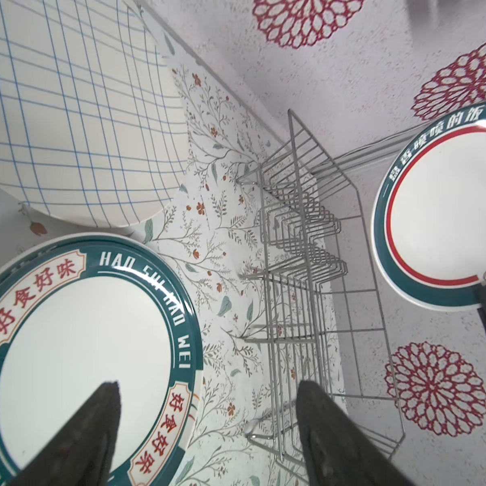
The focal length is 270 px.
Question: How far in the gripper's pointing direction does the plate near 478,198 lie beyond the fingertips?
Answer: 176 mm

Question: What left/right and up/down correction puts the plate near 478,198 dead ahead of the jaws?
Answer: 244 mm right, 8 mm up

